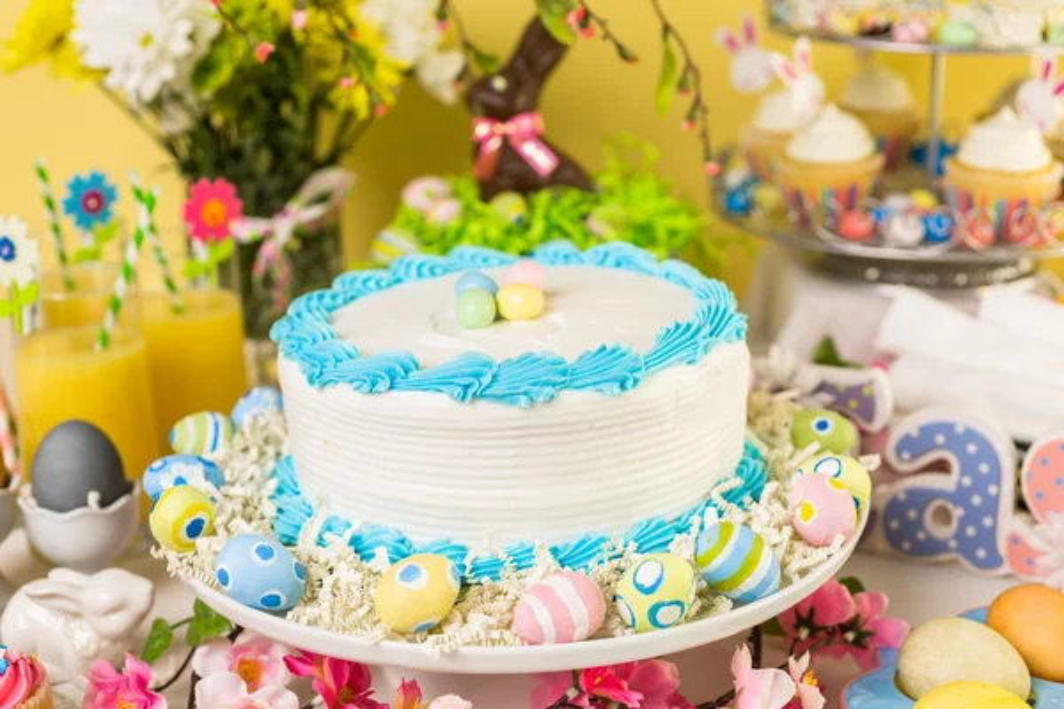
Q: Assess if the gray speckled egg at pixel <77, 468> is at a larger distance from the camera than the cupcake with white frosting at pixel <1002, 169>. (yes/no)
A: No
Q: Does the green striped straw at pixel <123, 279> lie farther from the camera than the pink striped egg at pixel <561, 610>? (yes/no)
A: Yes
Q: Give me the direct distance from the pink striped egg at pixel <561, 610> to the gray speckled egg at pixel <77, 468>. Measure in centimeters.
A: 30 cm
Q: In three-dimensional space, how far apart are the decorated easter egg at pixel <958, 658> and the green striped straw at pixel <123, 279> in centimeters?
A: 47 cm
Q: What's the camera's distance to the point at <481, 502> in centimeters?
A: 83 cm
Q: Based on this photo, what's the distance between the cupcake with white frosting at pixel <1002, 169> and the point at <857, 607> in centimeters?
A: 34 cm
